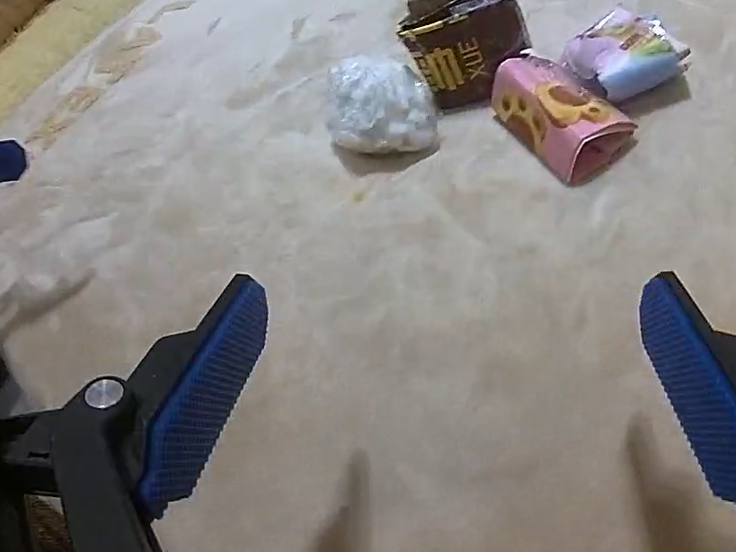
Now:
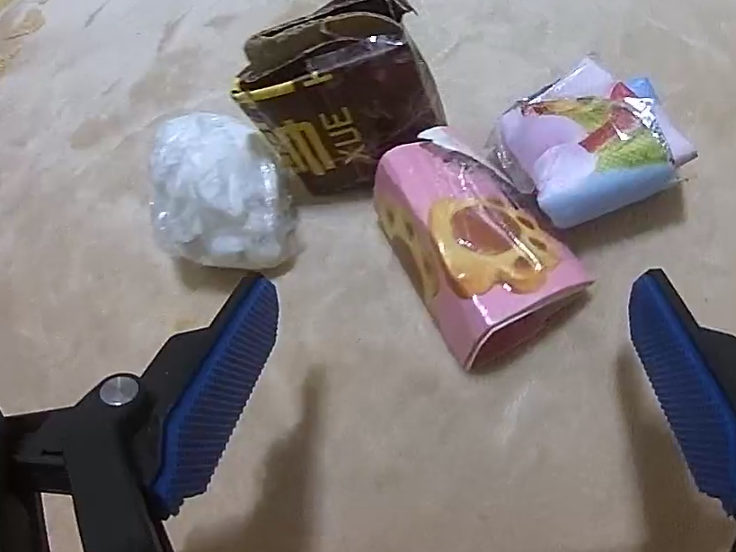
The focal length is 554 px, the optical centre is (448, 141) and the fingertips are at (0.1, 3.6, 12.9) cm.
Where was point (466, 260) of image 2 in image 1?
[561, 109]
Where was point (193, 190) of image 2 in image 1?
[377, 90]
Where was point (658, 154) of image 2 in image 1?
[667, 48]
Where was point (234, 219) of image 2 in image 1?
[402, 112]
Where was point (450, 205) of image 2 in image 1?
[547, 85]
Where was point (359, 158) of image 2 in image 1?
[480, 74]
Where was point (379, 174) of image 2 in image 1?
[497, 79]
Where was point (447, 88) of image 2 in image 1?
[531, 30]
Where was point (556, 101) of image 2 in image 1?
[600, 30]
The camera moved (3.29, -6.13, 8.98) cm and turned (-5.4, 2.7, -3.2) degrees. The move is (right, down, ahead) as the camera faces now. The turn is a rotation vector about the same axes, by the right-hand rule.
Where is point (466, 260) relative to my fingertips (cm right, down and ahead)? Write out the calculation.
In image 1: (561, 109)
Lens distortion: small
Corrected for the turn = (561, 109) rotated by (5.4, -2.7, 3.2) degrees = (538, 62)
Parallax in y = 62 − 260 = -198 px
Pixels from centre = 62 − 141 = -79 px
Depth = (focal length × move down − pixels from centre × move ahead) / parallax = (554 × (-6.13) − (-79) × 8.98) / (-198) = (-3396.02 − (-709.42)) / (-198) = -2686.6 / (-198) = 13.6 cm
Right of the camera = (x − centre x) × depth / focal length = (466 − 448) × 13.6 / 554 = 0.4 cm
Down from the camera = (y − centre y) × depth / focal length = (260 − 141) × 13.6 / 554 = 2.9 cm
Offset = (right, down, depth) − fingertips = (0.4, 2.9, 13.6) − (0.1, 3.6, 12.9) = (0.3, -0.7, 0.7) cm
Between the fingers? maybe
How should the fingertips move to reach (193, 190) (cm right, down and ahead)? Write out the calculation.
In image 1: (377, 90)
Lens distortion: too large to triangulate
Estimated depth ≈ 14.9 cm
Right of the camera ≈ -7.4 cm
Down from the camera ≈ 1.4 cm
Offset = (right, down, depth) − fingertips = (-7.4, 1.4, 14.9) − (0.1, 3.6, 12.9) = (-7.5, -2.2, 2.0) cm
Between the fingers? no
